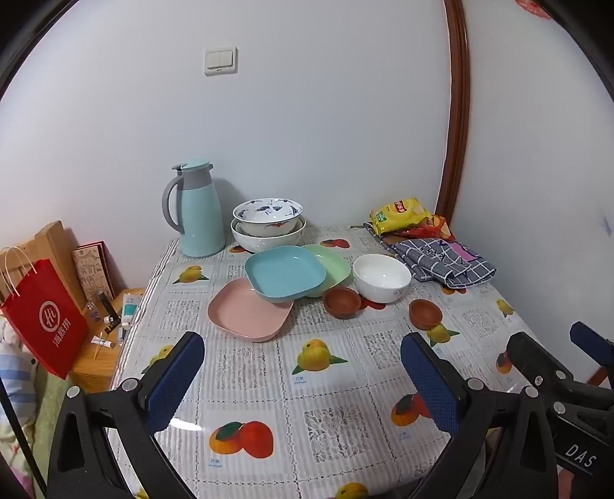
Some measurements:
Input: Distance of the spot at pixel (426, 172) relative to the spot at pixel (219, 336), in mm?
Output: 834 millimeters
Input: What's the camera depth reading for the spot at pixel (225, 78), in mm?
Output: 448 millimeters
Input: Roughly how far is the spot at pixel (225, 78) from the spot at pixel (227, 332) in the actual scene, in mm?
Output: 615 millimeters
Input: Looking at this photo, what's the depth of the spot at pixel (322, 180), in mm?
Output: 677 millimeters
Input: Not the pixel distance, the real one: how far is the spot at pixel (472, 197) from the spot at pixel (322, 180), in mm?
Output: 548 millimeters
Input: The spot at pixel (329, 187) or the spot at pixel (227, 332), which one's closer?
Output: the spot at pixel (227, 332)
Input: Pick the nearer of the spot at pixel (219, 336) and the spot at pixel (426, 172).
Output: the spot at pixel (219, 336)
